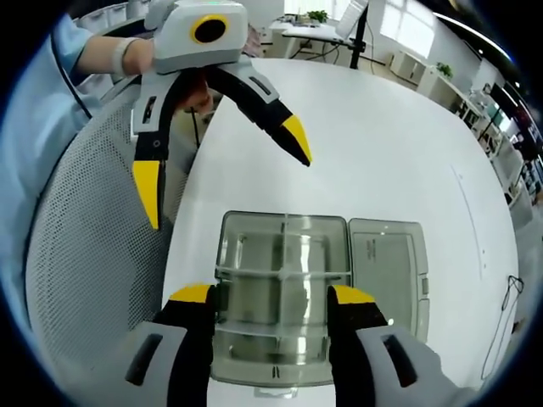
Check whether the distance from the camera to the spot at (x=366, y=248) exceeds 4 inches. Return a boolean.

true

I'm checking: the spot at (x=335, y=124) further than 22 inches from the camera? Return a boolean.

false

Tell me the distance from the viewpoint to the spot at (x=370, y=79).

roughly 17.5 inches

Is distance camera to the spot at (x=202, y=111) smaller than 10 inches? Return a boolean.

true

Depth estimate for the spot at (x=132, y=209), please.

roughly 7.7 inches

